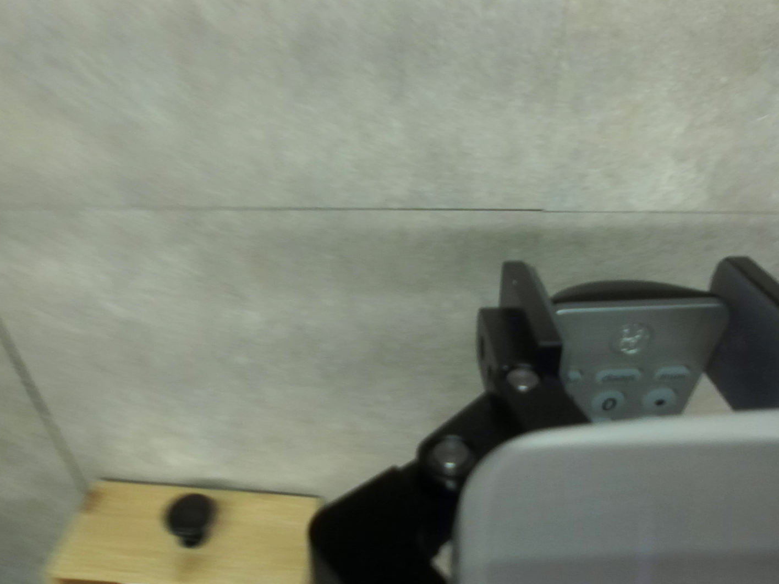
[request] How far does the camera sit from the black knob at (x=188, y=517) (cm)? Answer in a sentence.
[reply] In this image, the depth of the black knob at (x=188, y=517) is roughly 37.7 centimeters.
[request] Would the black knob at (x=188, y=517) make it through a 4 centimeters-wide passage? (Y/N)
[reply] Y
